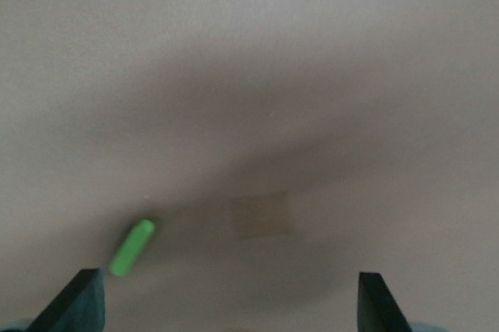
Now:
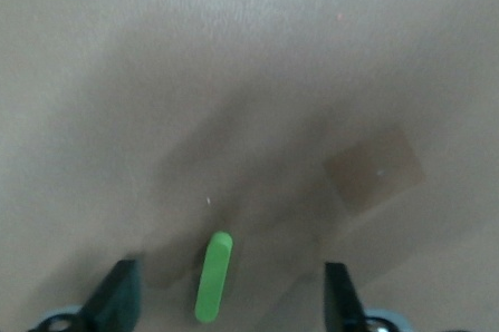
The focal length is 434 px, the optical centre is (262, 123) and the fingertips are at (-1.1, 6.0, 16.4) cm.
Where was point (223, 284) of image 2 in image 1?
[136, 254]
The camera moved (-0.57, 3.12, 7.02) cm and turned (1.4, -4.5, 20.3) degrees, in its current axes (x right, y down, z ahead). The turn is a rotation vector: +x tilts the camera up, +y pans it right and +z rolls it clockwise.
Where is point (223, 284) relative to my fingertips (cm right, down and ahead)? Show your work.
In image 1: (136, 254)
Lens distortion: small
Without the rotation = (136, 254) rotated by (-1.4, 4.5, -20.3) degrees = (225, 293)
Shift in y = 293 − 284 = 9 px, too small to triangulate
Estimated depth ≈ 15.6 cm
Right of the camera = (x − centre x) × depth / focal length = (223 − 262) × 15.6 / 434 = -1.4 cm
Down from the camera = (y − centre y) × depth / focal length = (284 − 123) × 15.6 / 434 = 5.8 cm
From the fingertips = (right, down, depth) − fingertips = (-1.4, 5.8, 15.6) − (-1.1, 6.0, 16.4) = (-0.3, -0.2, -0.8) cm
Between the fingers? yes
